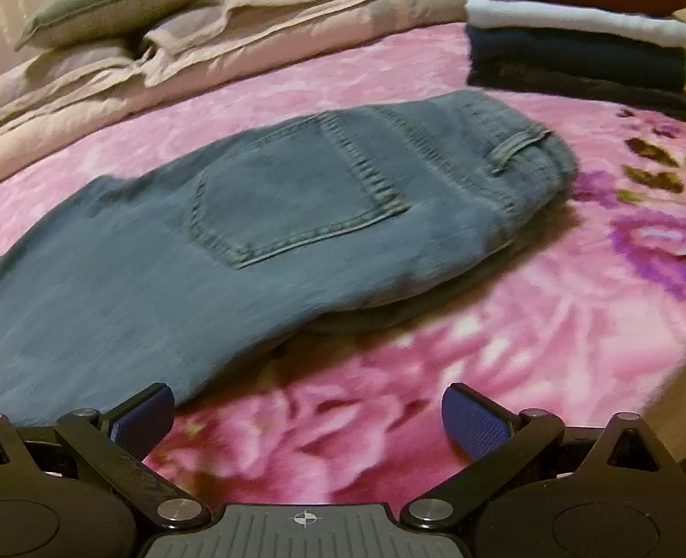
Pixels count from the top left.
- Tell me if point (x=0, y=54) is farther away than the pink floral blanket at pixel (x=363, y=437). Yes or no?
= Yes.
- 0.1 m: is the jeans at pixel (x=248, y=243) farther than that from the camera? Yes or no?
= Yes.
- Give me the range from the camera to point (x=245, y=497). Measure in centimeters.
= 14.3
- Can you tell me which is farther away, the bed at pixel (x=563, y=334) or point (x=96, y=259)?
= point (x=96, y=259)
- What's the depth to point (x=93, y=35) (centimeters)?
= 58.7
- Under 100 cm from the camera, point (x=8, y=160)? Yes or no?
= Yes.
